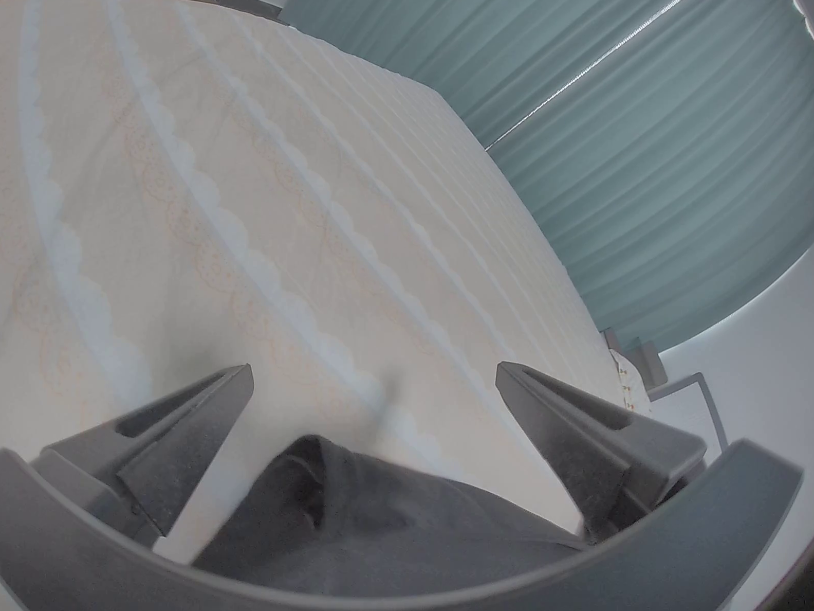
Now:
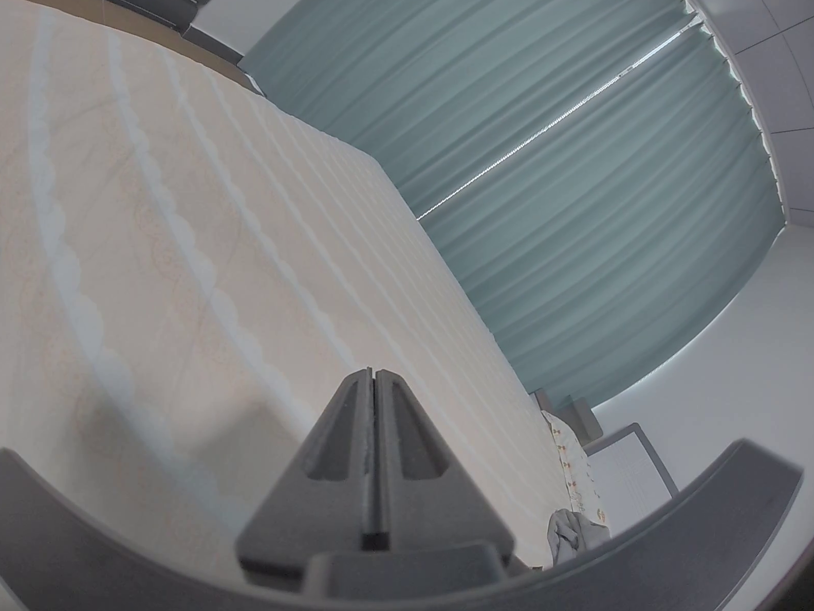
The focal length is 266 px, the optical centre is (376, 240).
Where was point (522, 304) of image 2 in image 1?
[595, 238]
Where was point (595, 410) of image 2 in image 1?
[662, 355]
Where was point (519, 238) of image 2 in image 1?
[592, 168]
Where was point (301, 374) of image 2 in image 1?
[409, 274]
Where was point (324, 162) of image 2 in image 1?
[393, 95]
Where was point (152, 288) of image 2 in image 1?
[282, 200]
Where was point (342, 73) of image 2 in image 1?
[390, 8]
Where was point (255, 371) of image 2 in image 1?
[373, 268]
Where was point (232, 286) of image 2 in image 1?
[344, 199]
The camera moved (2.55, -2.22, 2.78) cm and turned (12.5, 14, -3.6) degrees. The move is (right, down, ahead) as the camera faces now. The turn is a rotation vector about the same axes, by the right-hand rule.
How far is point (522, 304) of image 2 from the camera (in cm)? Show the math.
Match in image 1: (595, 238)
Lens distortion: too large to triangulate
Depth ≈ 133.9 cm
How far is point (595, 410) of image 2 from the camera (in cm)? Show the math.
Match in image 1: (662, 355)
Lens distortion: too large to triangulate
Depth ≈ 123.8 cm
